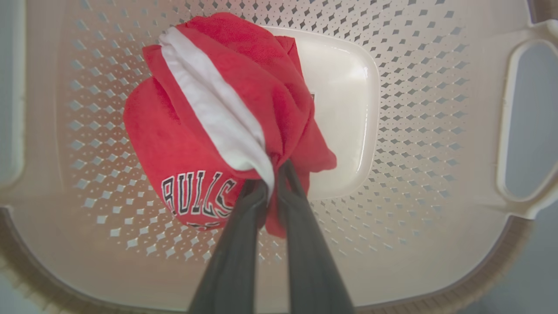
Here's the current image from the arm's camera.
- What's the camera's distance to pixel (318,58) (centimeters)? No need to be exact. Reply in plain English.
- Approximately 26cm.
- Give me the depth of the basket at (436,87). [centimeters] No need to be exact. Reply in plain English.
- It's about 20cm away.
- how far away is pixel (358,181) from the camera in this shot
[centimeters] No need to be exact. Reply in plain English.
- About 28cm.
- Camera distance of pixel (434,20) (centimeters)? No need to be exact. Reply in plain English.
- Roughly 18cm.
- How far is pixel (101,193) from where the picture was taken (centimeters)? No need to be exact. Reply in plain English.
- About 15cm from the camera.
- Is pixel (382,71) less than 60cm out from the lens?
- Yes
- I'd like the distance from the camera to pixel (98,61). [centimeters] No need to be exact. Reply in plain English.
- Depth: 15cm.
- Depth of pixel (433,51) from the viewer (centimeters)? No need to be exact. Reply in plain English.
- That's 20cm.
